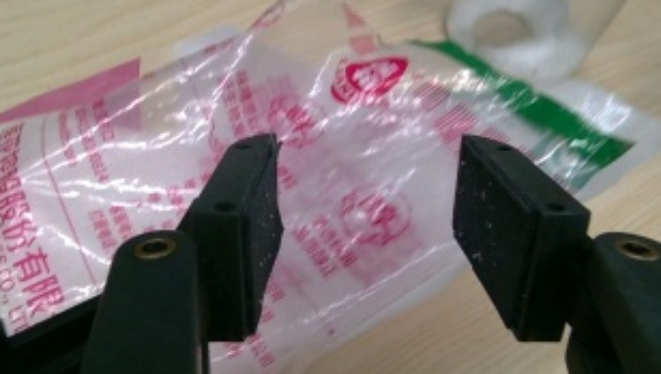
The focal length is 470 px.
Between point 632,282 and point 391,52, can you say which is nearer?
point 632,282

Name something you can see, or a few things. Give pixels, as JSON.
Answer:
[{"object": "plastic bag", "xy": [207, 173]}]

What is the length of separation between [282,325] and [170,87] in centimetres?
7.6

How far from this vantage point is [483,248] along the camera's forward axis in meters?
0.093

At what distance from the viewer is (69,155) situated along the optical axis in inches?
4.94

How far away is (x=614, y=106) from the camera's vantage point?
0.453 ft

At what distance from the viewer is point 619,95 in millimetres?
253

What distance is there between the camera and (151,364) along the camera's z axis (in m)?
0.052

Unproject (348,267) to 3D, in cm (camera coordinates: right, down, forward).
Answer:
(0.5, 2.2, 12.8)

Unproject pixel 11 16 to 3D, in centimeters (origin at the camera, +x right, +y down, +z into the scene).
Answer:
(-15.6, -8.3, 22.5)

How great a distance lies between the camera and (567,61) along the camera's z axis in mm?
237

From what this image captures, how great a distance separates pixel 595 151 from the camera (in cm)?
13.1

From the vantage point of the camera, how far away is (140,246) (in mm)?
72

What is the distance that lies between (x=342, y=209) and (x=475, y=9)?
0.155 m

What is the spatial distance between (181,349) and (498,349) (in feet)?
0.452

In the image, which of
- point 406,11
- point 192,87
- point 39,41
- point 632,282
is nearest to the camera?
point 632,282

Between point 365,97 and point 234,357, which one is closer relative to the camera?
point 234,357
